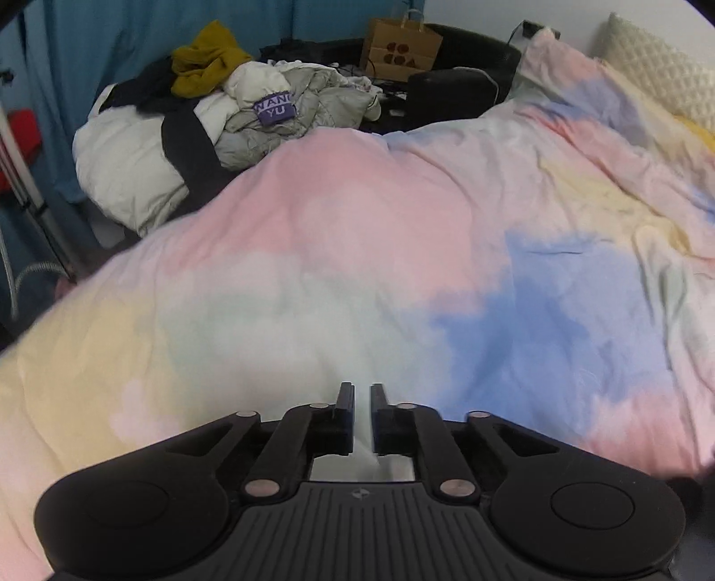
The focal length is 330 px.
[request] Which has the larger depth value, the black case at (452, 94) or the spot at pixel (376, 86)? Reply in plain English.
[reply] Between the black case at (452, 94) and the spot at pixel (376, 86), the greater distance from the camera belongs to the spot at pixel (376, 86).
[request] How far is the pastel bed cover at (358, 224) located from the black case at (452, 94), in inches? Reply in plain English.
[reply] A string stretched from the pastel bed cover at (358, 224) to the black case at (452, 94) would measure 31.2in.
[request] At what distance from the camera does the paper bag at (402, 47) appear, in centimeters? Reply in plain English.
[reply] The distance from the camera to the paper bag at (402, 47) is 107.1cm.
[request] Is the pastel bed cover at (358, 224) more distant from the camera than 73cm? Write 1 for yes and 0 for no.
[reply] 0
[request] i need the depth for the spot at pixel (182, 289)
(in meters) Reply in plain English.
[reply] The spot at pixel (182, 289) sits 0.299m from the camera.
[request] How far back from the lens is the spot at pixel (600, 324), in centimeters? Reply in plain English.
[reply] Measured from the camera, the spot at pixel (600, 324) is 33.6cm away.
